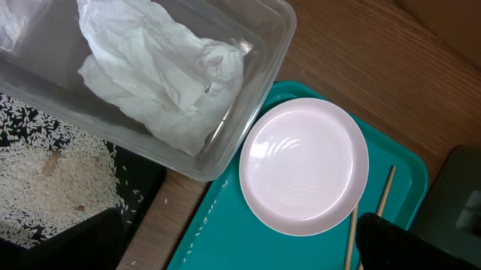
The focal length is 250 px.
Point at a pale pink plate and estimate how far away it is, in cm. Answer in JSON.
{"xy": [304, 165], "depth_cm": 34.6}
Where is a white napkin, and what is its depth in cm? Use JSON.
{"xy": [162, 72], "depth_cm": 24.9}
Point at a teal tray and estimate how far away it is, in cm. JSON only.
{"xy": [228, 242], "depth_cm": 33.4}
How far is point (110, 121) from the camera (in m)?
0.286
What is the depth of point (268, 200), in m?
0.338
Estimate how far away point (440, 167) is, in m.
0.401
